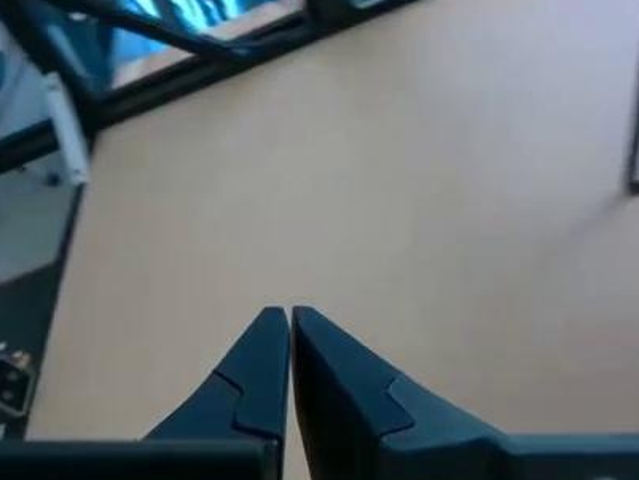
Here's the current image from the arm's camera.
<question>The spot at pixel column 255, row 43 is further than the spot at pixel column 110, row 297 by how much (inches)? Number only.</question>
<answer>8.1</answer>
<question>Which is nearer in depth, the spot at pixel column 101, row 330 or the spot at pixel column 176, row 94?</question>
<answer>spot at pixel column 101, row 330</answer>
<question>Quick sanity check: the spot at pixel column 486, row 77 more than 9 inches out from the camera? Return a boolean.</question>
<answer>true</answer>
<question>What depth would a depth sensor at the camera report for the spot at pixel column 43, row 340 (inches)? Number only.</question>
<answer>19.0</answer>
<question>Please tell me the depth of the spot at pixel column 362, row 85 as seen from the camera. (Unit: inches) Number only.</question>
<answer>23.6</answer>
